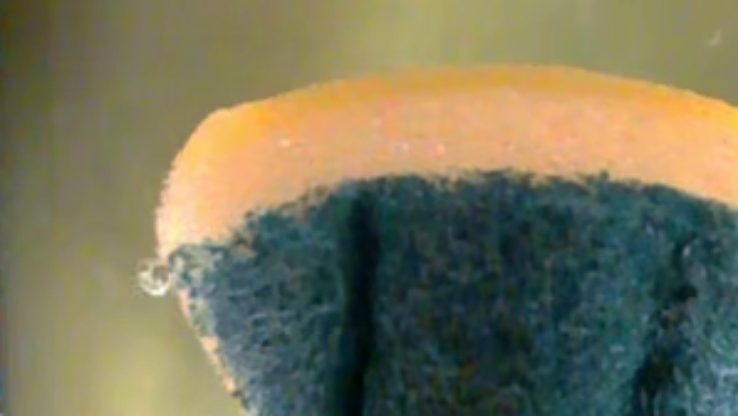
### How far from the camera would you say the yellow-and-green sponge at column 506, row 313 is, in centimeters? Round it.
7

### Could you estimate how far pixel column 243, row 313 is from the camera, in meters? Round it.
0.07

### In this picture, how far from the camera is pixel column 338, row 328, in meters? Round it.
0.07

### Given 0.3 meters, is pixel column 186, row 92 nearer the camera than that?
Yes

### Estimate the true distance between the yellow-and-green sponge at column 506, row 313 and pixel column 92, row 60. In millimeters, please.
102

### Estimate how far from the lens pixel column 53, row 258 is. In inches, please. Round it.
6

